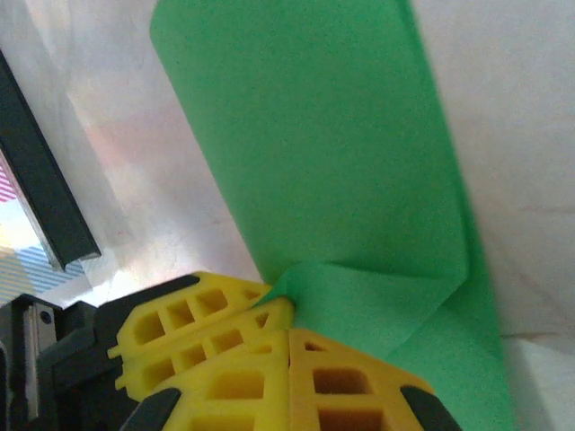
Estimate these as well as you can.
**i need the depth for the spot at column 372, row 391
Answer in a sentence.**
It's roughly 6.4 cm from the lens.

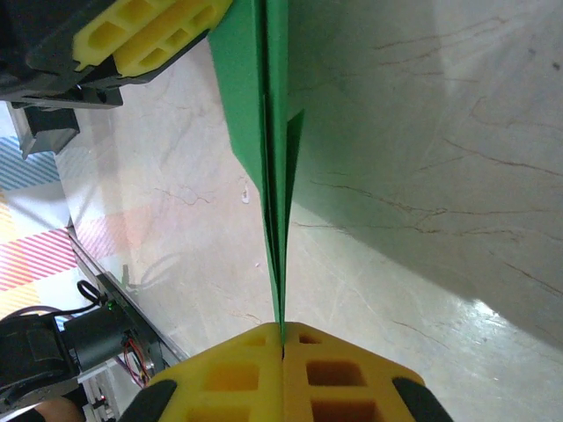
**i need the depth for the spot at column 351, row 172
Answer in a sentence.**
It's roughly 11.2 cm from the lens.

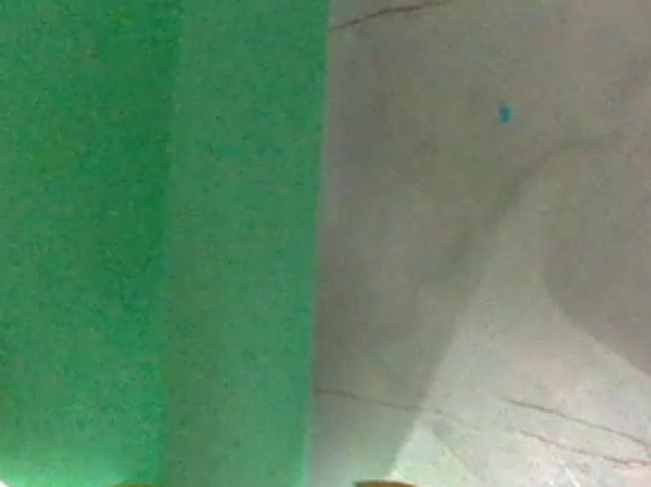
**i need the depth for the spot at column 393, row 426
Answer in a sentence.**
It's roughly 13.4 cm from the lens.

